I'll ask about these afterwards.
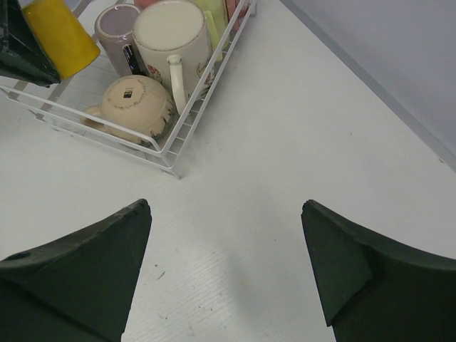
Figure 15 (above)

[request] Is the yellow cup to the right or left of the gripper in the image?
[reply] left
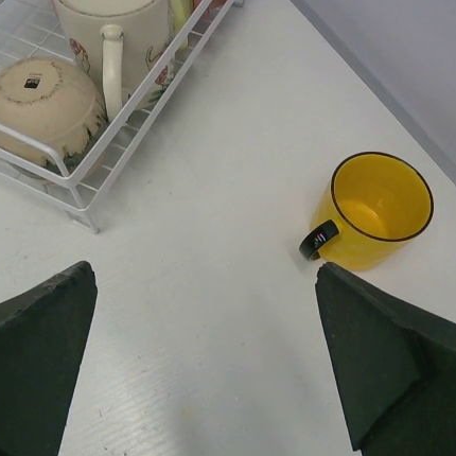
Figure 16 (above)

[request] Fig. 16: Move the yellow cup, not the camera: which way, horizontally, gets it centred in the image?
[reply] left
